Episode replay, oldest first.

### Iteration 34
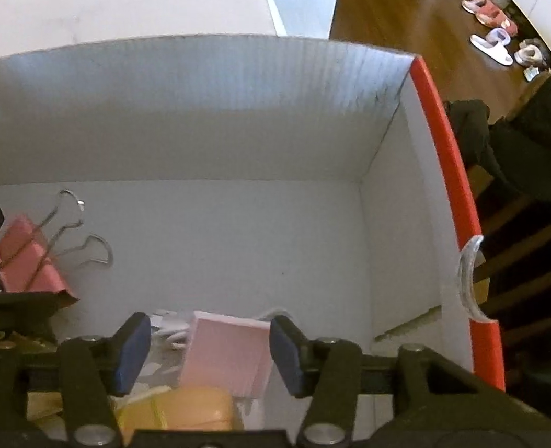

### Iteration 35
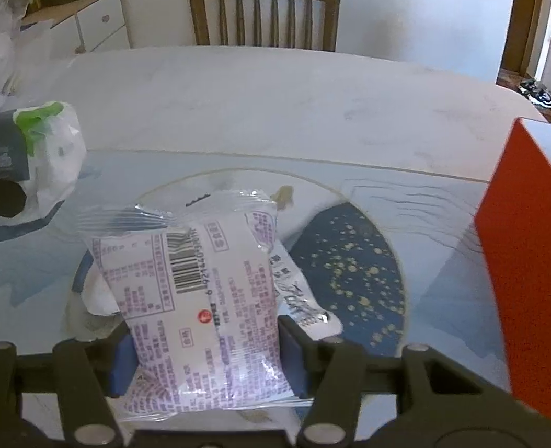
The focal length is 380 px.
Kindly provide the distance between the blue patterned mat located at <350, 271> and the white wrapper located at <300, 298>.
Approx. 50 mm.
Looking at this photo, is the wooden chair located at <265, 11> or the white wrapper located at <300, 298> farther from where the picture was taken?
The wooden chair.
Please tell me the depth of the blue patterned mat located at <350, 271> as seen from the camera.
Approx. 282 mm.
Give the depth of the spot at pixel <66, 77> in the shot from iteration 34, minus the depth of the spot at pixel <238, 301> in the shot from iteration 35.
23 mm.
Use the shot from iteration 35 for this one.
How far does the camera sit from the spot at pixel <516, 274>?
Approx. 239 mm.
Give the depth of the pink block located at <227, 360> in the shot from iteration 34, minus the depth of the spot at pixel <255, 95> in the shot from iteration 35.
-294 mm.
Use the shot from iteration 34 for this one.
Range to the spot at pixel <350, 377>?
Approx. 83 mm.
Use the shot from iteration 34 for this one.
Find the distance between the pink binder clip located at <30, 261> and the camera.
Approx. 160 mm.
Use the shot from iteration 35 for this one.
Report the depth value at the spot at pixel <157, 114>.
Approx. 432 mm.
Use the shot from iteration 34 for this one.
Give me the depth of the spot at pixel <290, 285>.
Approx. 212 mm.
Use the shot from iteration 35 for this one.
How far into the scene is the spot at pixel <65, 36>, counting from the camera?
Approx. 803 mm.
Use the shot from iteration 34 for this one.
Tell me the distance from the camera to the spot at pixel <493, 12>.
Approx. 1656 mm.
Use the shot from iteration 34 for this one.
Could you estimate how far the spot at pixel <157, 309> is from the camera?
Approx. 197 mm.
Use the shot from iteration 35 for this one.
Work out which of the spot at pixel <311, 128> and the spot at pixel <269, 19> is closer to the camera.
The spot at pixel <311, 128>.
